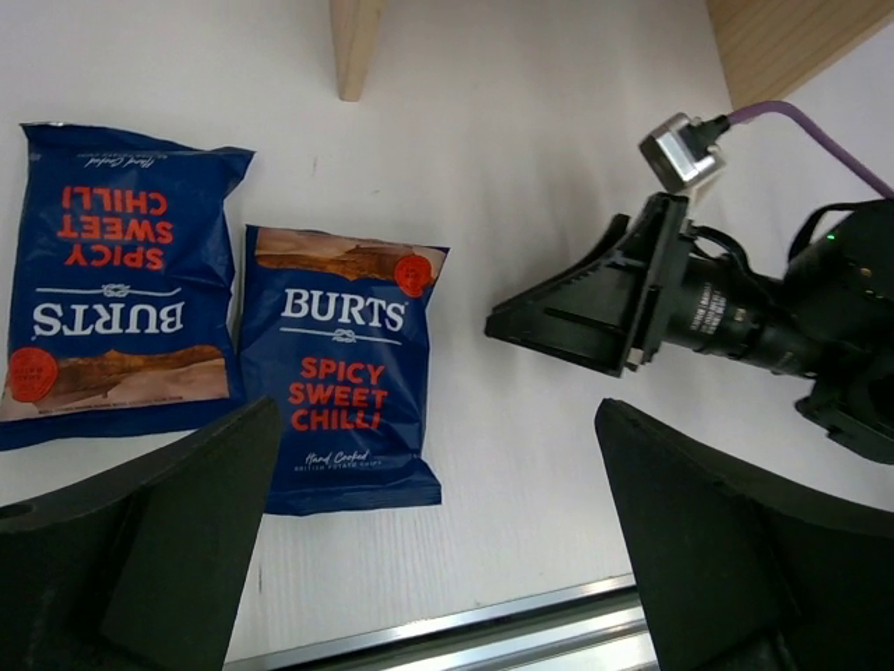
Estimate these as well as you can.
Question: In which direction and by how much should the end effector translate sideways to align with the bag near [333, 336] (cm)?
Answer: For the bag near [333, 336]: 7.1 centimeters left.

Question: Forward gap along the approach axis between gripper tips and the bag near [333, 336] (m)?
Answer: Looks like 0.140 meters.

